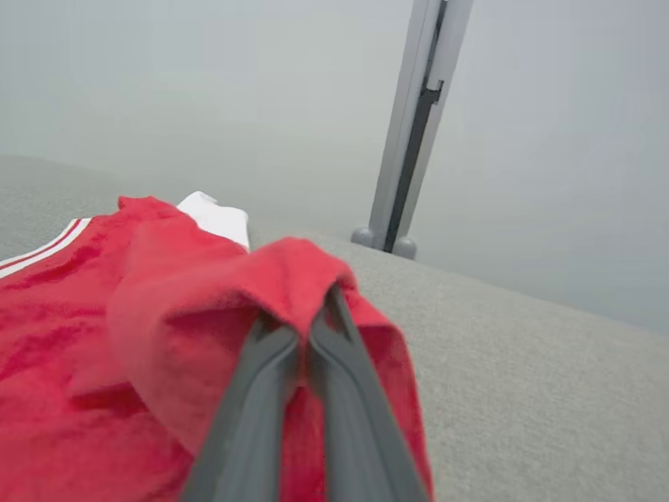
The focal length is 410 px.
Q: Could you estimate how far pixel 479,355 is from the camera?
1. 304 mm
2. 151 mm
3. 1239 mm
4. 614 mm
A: 1
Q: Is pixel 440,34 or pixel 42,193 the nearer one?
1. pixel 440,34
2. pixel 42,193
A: 2
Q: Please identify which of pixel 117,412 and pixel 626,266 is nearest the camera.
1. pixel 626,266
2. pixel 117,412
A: 2
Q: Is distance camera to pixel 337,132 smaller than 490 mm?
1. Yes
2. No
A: 2
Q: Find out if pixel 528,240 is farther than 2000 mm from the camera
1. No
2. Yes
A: 1
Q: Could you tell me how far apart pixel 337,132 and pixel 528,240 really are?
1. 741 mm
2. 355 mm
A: 2
